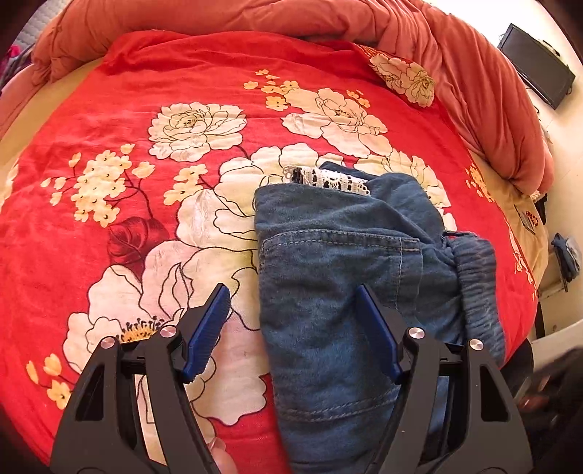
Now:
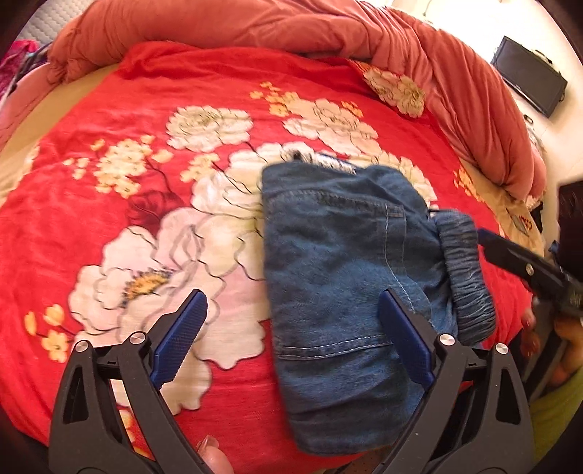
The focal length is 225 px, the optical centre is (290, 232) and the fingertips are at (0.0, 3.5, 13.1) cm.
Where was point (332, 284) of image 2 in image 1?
[336, 342]
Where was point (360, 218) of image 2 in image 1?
[371, 257]
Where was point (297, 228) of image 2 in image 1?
[297, 280]
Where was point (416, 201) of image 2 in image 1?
[431, 218]
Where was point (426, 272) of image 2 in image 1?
[438, 308]
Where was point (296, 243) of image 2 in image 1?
[296, 300]
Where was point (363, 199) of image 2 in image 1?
[375, 233]
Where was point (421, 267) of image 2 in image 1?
[434, 303]
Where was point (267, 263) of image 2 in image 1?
[264, 320]
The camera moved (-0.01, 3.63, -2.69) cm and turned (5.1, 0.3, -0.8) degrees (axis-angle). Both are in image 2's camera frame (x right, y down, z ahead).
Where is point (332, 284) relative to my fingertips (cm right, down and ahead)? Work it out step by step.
Match in image 1: (336, 342)
Lens distortion: too large to triangulate
Estimated depth ≈ 11.8 cm
Right of the camera = (x - centre x) × depth / focal length = (332 - 290) × 11.8 / 225 = 2.2 cm
Down from the camera = (y - centre y) × depth / focal length = (284 - 232) × 11.8 / 225 = 2.7 cm
Offset = (right, down, depth) - fingertips = (2.2, 2.7, 11.8) - (0.0, 3.5, 13.1) = (2.2, -0.8, -1.3) cm
Would closing now pinch that exact spot? maybe
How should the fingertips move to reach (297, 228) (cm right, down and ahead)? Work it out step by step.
Match in image 1: (297, 280)
Lens distortion: small
Without the rotation = (297, 280) rotated by (-5.1, -0.3, 0.8) degrees = (295, 301)
Disparity in y = 301 - 228 = 73 px
Pixels from centre = 301 - 232 = 69 px
Depth = (focal length × move down - pixels from centre × move ahead) / disparity = (225 × 3.63 - 69 × (-2.69)) / 73 = (816.75 - (-185.61)) / 73 = 1002.36 / 73 = 13.7 cm
Right of the camera = (x - centre x) × depth / focal length = (297 - 290) × 13.7 / 225 = 0.4 cm
Down from the camera = (y - centre y) × depth / focal length = (228 - 232) × 13.7 / 225 = -0.2 cm
Offset = (right, down, depth) - fingertips = (0.4, -0.2, 13.7) - (0.0, 3.5, 13.1) = (0.4, -3.7, 0.6) cm
Would closing now pinch that exact spot? no
